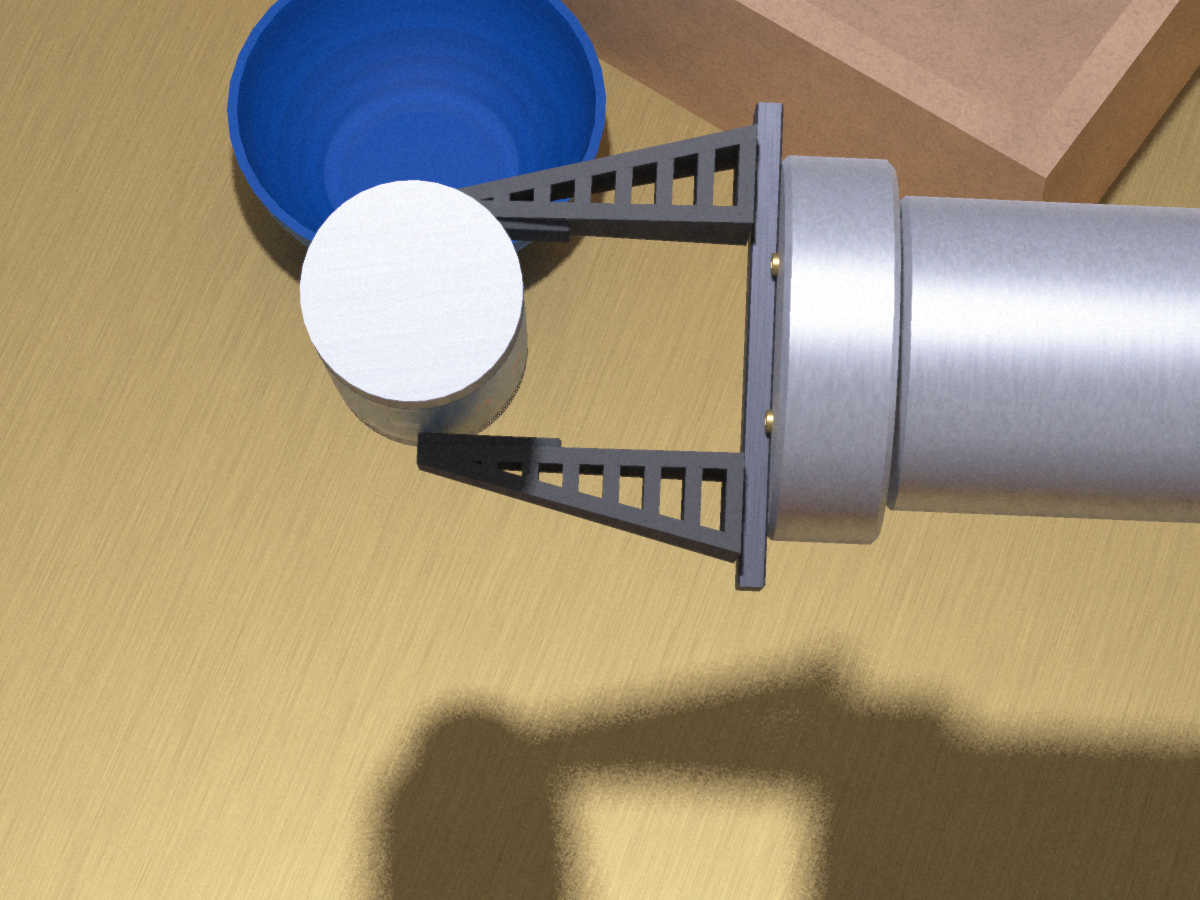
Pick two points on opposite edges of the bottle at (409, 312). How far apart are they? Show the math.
True size: about 4.4 cm
Edges: (308, 331), (523, 292)
Size in the image = sqrt((523 - 308)^2 + (331 - 292)^2) = 219 px
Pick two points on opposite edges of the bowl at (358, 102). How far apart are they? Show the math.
True size: about 11.3 cm
Edges: (232, 142), (585, 33)
Size in the image = sqrt((585 - 232)^2 + (142 - 33)^2) = 369 px
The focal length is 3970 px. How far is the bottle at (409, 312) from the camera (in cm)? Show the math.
Distance = focal length * true size / size in the image = 3970 * 4.4 / 219 = 79.8 cm
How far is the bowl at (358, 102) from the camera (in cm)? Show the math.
Distance = focal length * true size / size in the image = 3970 * 11.3 / 369 = 121.6 cm
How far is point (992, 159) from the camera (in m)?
1.165
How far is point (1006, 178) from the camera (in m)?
1.169
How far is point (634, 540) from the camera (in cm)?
118.4
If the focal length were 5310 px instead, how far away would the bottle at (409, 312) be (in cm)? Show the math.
Distance = focal length * true size / size in the image = 5310 * 4.4 / 219 = 106.7 cm
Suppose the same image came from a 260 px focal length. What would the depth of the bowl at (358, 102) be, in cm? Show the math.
Distance = focal length * true size / size in the image = 260 * 11.3 / 369 = 8.0 cm
